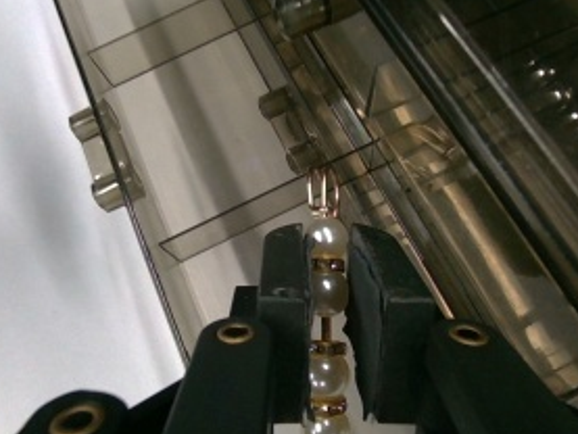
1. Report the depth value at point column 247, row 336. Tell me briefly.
The camera sees point column 247, row 336 at a depth of 0.067 meters.
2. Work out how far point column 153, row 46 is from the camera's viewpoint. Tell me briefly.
Point column 153, row 46 sits 0.215 meters from the camera.
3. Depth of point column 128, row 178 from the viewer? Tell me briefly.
The z-distance from the camera to point column 128, row 178 is 0.126 meters.
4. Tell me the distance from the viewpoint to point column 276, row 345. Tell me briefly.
In this image, the depth of point column 276, row 345 is roughly 0.073 meters.
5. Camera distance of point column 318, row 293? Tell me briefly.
Measured from the camera, point column 318, row 293 is 0.089 meters away.
